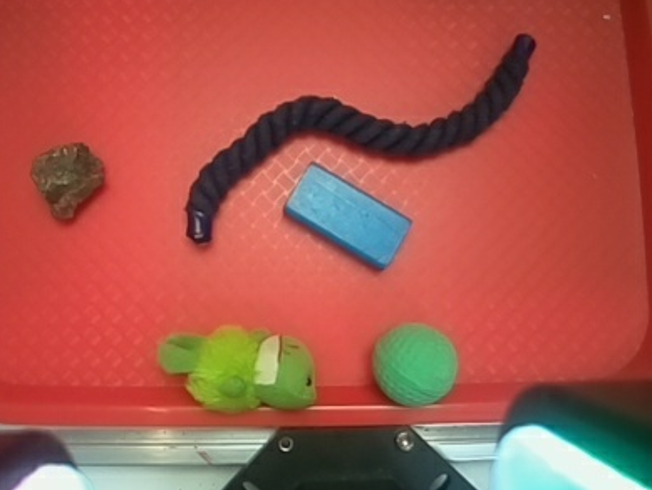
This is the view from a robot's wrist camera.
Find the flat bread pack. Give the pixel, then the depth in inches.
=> No flat bread pack in view, so I can't say.
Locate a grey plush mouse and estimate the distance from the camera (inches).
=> The camera can't see the grey plush mouse from here.
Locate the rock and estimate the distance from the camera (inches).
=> [66, 180], 10.4 inches
